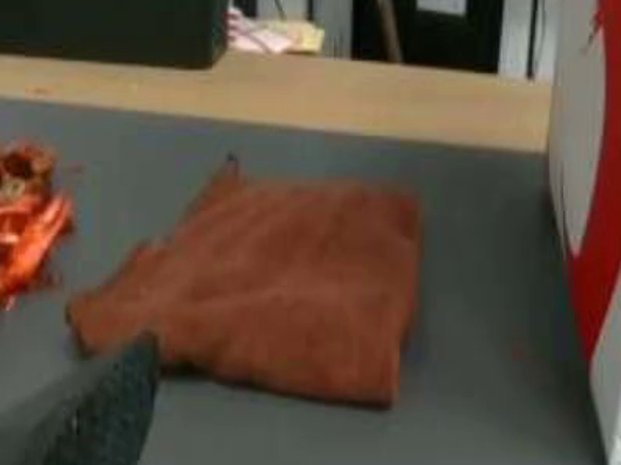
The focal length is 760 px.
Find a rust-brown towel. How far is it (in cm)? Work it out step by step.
Pixel: (283, 286)
Endpoints: (131, 253), (415, 304)
Span in pixels = sqrt((415 - 131)**2 + (304 - 253)**2) = 289 px
Actual span ~ 14.1 cm
Depth = focal length * actual span / span in pixels = 760 * 14.1 / 289 = 37.1 cm
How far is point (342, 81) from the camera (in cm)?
78.4
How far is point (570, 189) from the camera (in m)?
0.365
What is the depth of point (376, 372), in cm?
31.5
